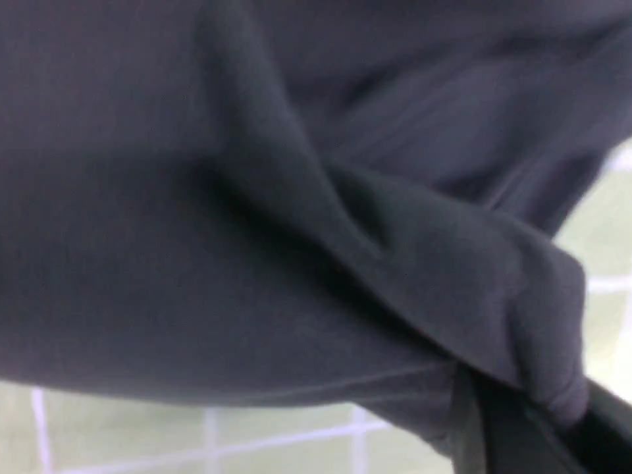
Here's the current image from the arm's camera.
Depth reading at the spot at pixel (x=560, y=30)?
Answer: Looks like 17.0 cm.
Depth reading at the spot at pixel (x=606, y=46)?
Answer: Looks like 17.3 cm.
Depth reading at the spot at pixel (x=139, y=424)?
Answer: Looks like 17.7 cm.
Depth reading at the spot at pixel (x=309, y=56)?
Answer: Looks like 15.9 cm.
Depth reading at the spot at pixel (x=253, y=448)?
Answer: Looks like 18.6 cm.
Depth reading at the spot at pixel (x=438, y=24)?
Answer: Looks like 16.3 cm.
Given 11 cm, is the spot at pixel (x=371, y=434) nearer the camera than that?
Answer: No.
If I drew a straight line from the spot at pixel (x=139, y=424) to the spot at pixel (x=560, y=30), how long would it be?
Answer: I'd say 16.6 cm.
